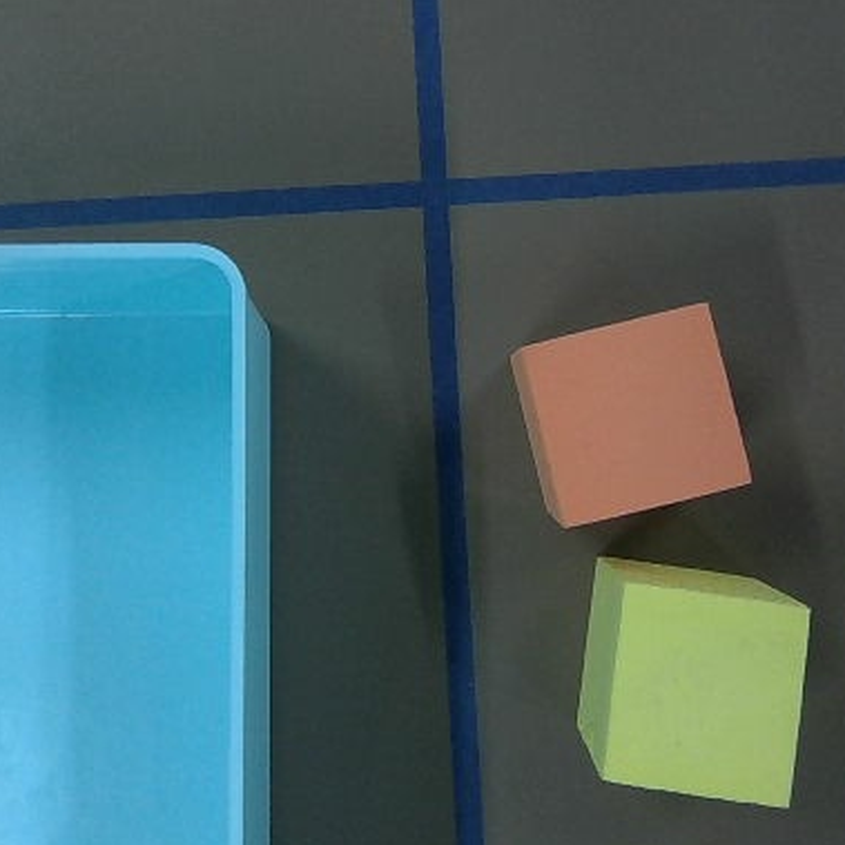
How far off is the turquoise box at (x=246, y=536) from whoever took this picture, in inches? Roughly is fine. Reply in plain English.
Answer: From the viewpoint of this photo, the turquoise box at (x=246, y=536) is 12 inches away.
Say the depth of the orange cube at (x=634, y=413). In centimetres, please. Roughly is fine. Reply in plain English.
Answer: Along the camera's viewing axis, the orange cube at (x=634, y=413) is 34 centimetres out.
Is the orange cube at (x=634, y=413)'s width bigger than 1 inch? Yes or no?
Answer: Yes
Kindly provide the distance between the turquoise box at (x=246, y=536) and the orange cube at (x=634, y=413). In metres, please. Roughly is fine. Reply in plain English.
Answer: A straight line from the turquoise box at (x=246, y=536) to the orange cube at (x=634, y=413) would be 0.13 metres long.
